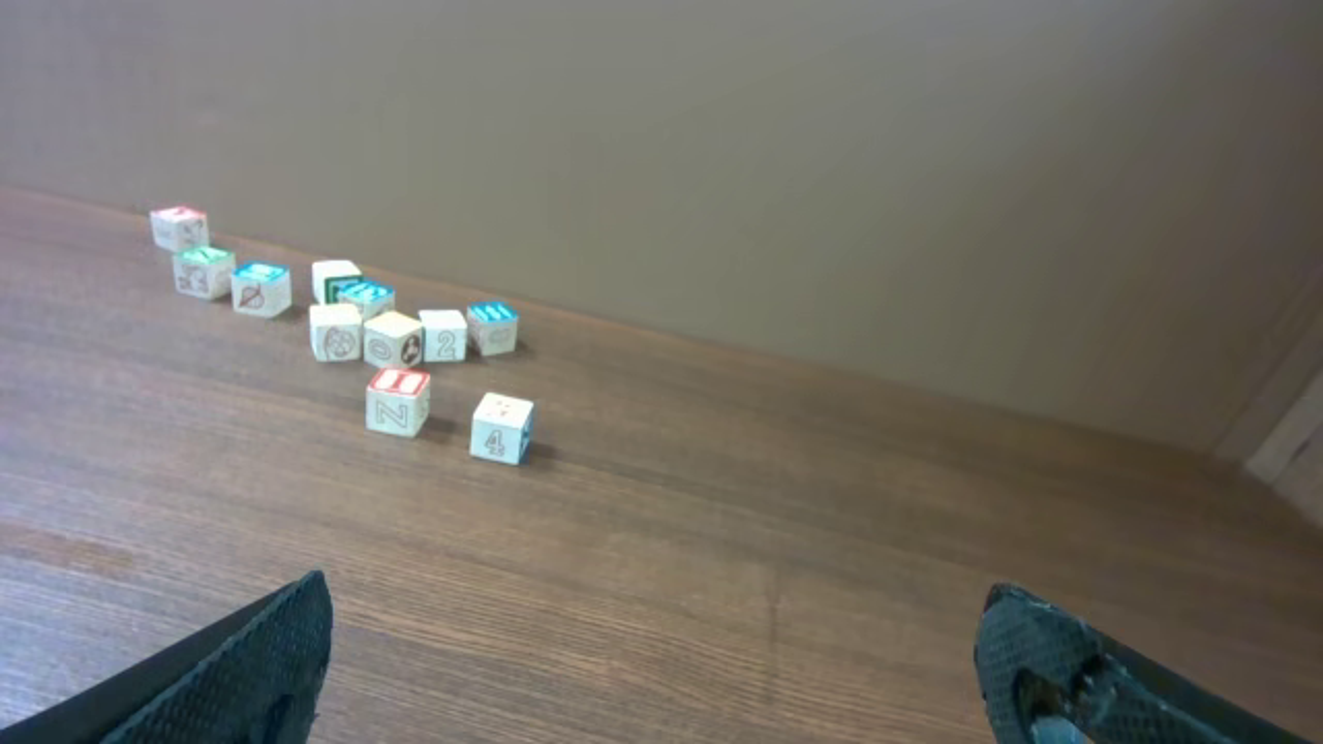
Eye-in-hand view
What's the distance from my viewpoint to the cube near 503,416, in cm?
39.8 centimetres

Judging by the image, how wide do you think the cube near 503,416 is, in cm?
3.4 centimetres

